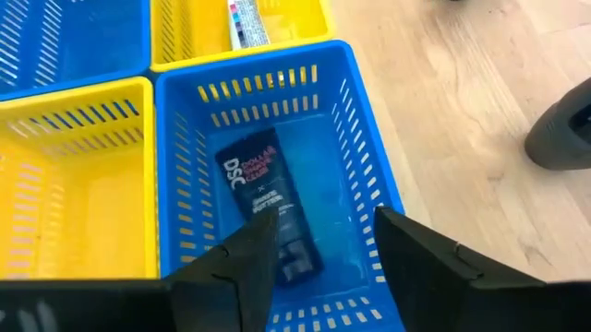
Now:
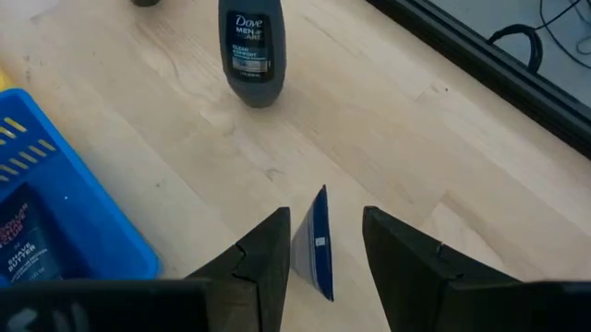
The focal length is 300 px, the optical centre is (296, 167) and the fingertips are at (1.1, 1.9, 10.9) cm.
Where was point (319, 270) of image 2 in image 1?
out of view
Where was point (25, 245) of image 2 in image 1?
[270, 192]
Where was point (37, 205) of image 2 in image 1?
[280, 157]
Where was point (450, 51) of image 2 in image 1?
out of view
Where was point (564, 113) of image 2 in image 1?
out of view
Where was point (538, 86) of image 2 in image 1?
out of view
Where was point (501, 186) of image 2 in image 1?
out of view
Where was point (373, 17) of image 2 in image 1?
out of view
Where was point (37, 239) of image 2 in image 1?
[282, 190]
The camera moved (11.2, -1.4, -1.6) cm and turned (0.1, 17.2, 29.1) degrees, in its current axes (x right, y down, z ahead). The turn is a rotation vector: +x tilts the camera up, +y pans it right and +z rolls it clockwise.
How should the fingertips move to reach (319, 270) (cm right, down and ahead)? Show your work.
Same point in image 1: out of view, so can't triangulate
Estimated depth ≈ 12.2 cm
Right of the camera = (x − centre x) × depth / focal length = (319 − 296) × 12.2 / 300 = 0.9 cm
Down from the camera = (y − centre y) × depth / focal length = (270 − 167) × 12.2 / 300 = 4.2 cm
Offset = (right, down, depth) − fingertips = (0.9, 4.2, 12.2) − (1.1, 1.9, 10.9) = (-0.2, 2.3, 1.3) cm
Is that point where the fingertips would close? no
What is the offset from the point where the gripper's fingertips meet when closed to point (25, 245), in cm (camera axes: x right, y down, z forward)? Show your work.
Same point in image 1: (270, 192)
Lens distortion: small
Without the rotation = (270, 192) rotated by (-0.1, -17.2, -29.1) degrees = (195, 228)
Parallax in x = 195 − 25 = 170 px
Pixels from centre = 195 − 296 = -101 px
Depth = (focal length × move right − pixels from centre × move ahead) / parallax = (300 × 11.2 − (-101) × (-1.6)) / 170 = (3360 − 161.6) / 170 = 3198.4 / 170 = 18.8 cm
Right of the camera ≈ -17.2 cm
Down from the camera ≈ 5.0 cm
Offset = (right, down, depth) − fingertips = (-17.2, 5.0, 18.8) − (1.1, 1.9, 10.9) = (-18.3, 3.1, 7.9) cm
Is that point where the fingertips would close? no
